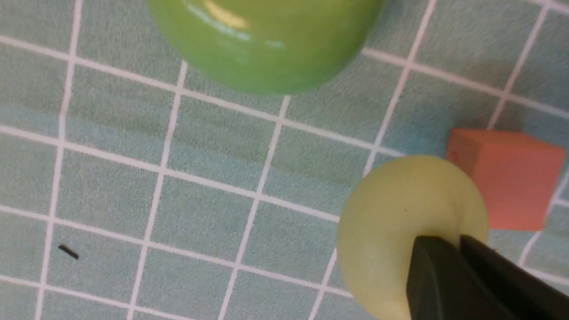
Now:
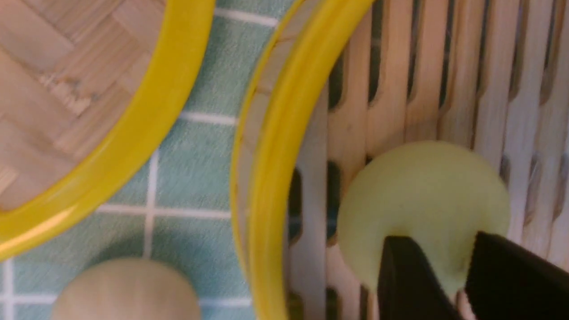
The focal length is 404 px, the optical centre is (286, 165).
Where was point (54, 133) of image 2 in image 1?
out of view
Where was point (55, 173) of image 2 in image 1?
out of view
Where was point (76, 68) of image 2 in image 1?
out of view
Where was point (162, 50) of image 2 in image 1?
out of view
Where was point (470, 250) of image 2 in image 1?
on the gripper
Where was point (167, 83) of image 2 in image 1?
out of view
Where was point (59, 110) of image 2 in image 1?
out of view
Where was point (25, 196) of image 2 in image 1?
out of view
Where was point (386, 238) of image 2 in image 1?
on the gripper
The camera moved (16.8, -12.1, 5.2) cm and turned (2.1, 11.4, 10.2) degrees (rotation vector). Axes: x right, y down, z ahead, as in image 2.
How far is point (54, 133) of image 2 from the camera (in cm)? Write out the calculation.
In image 1: out of view, so can't triangulate
Depth: about 12.3 cm
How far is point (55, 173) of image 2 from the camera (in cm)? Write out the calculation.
In image 1: out of view, so can't triangulate
Depth: about 12.6 cm
